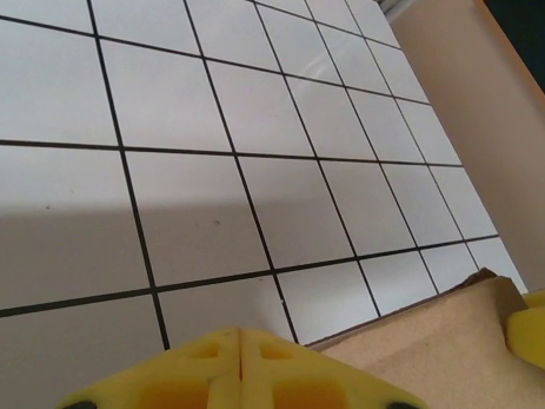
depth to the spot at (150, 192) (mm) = 309
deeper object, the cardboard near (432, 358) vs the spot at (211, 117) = spot at (211, 117)
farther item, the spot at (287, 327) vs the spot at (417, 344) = spot at (287, 327)
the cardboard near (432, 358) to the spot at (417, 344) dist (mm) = 7
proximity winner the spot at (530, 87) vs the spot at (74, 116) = spot at (74, 116)
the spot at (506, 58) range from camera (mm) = 672
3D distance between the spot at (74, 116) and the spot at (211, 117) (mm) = 116
